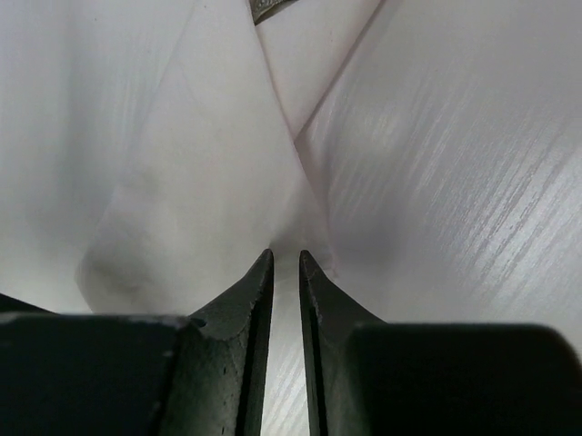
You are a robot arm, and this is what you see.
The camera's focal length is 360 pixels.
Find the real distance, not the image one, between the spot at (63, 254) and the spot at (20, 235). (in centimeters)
3.5 cm
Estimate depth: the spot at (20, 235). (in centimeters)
21.2 cm
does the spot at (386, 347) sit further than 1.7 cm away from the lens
yes
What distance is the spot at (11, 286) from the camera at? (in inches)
9.0 in
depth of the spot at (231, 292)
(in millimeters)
100 mm
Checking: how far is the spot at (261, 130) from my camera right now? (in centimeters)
13.9 cm
